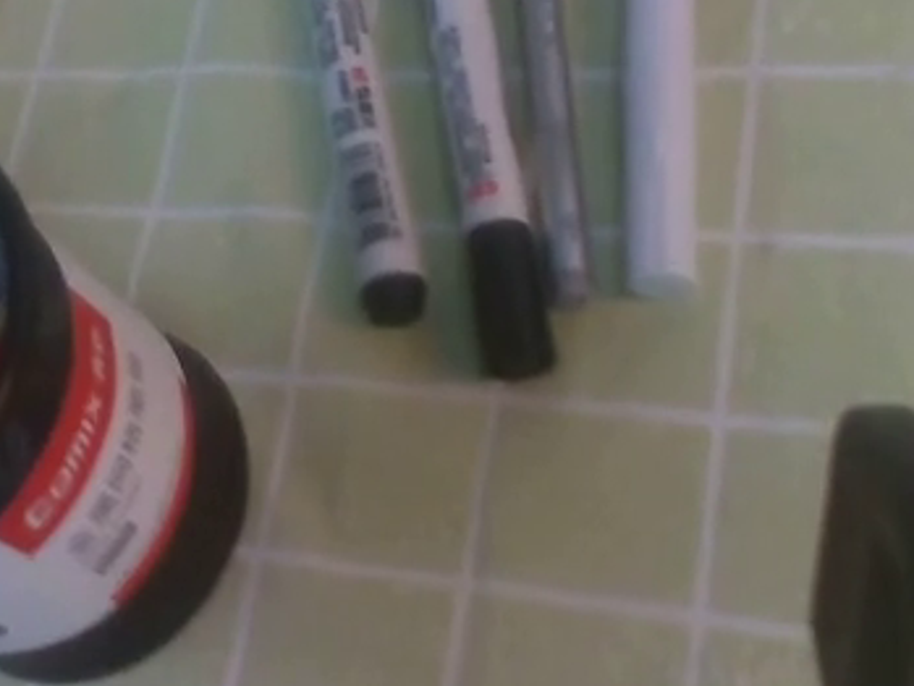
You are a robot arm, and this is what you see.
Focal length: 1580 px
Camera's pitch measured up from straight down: 29°
